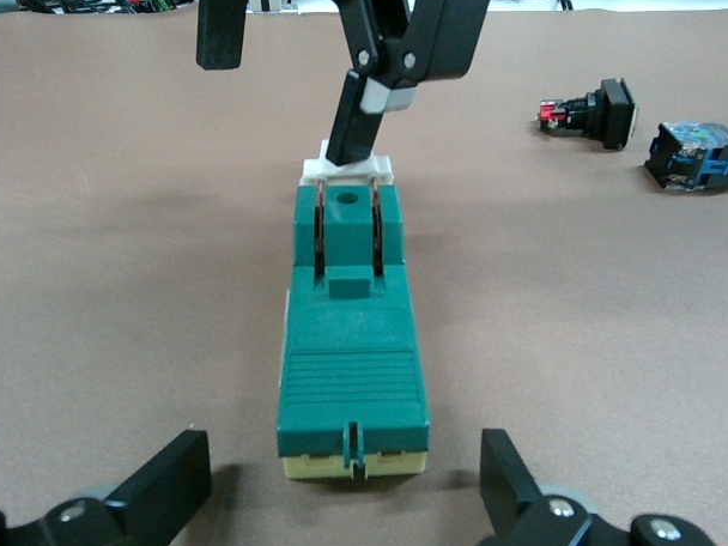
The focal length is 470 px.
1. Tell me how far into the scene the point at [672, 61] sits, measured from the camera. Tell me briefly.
The range from the camera to the point at [672, 61] is 48.0 cm.
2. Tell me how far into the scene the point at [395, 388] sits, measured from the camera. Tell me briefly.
The range from the camera to the point at [395, 388] is 13.6 cm.
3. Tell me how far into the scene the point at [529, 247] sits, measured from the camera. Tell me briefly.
The range from the camera to the point at [529, 247] is 23.9 cm.
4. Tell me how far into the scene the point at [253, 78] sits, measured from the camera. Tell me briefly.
The range from the camera to the point at [253, 78] is 43.0 cm.
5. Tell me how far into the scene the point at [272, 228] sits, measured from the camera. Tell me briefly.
The range from the camera to the point at [272, 228] is 25.0 cm.
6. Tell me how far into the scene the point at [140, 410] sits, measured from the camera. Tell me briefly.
The range from the camera to the point at [140, 410] is 16.5 cm.
